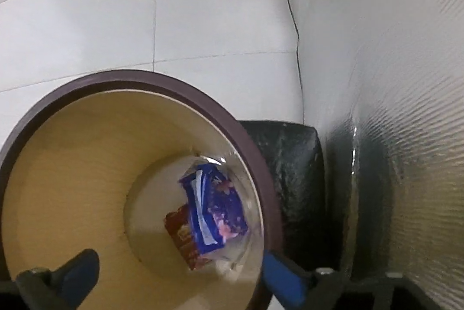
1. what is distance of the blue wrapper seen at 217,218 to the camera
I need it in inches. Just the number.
15.5
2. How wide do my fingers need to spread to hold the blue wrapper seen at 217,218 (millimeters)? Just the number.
67
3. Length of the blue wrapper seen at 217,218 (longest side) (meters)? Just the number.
0.107
